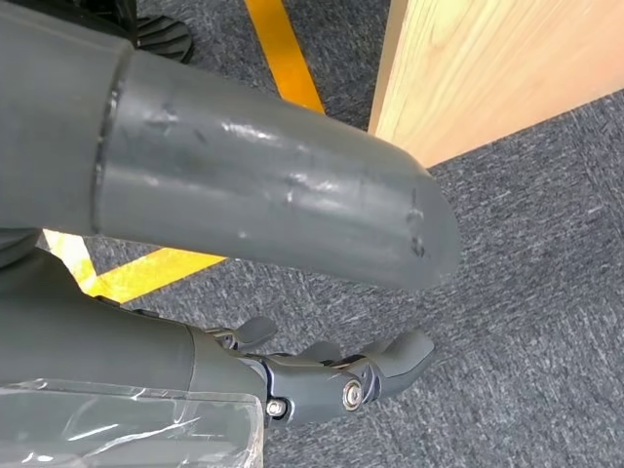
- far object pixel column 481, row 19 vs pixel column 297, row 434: pixel column 297, row 434
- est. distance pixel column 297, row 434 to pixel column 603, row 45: 69.1 centimeters
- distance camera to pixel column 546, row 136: 72.3 centimeters
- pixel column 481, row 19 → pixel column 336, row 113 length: 52.0 centimeters
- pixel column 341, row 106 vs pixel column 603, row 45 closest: pixel column 603, row 45
